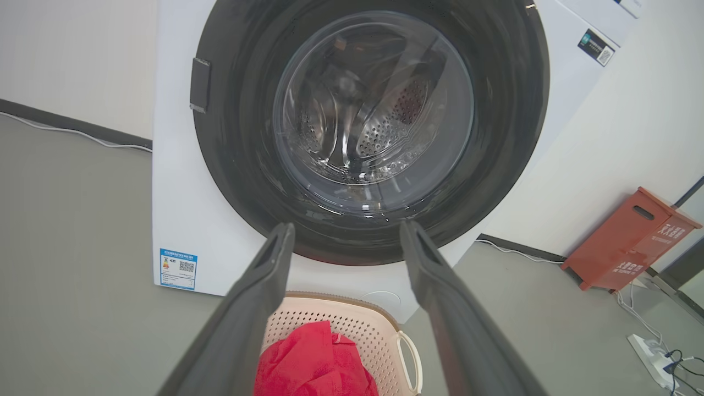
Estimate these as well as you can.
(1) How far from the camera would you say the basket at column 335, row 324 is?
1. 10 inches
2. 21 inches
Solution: 2. 21 inches
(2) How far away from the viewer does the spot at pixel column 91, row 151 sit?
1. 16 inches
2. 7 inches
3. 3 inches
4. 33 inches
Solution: 4. 33 inches
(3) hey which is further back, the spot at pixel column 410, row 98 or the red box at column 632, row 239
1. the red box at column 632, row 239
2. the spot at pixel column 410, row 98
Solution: 1. the red box at column 632, row 239
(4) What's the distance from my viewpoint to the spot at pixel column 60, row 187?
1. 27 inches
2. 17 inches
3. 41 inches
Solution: 1. 27 inches
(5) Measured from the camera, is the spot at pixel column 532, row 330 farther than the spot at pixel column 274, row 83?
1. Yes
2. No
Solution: 1. Yes
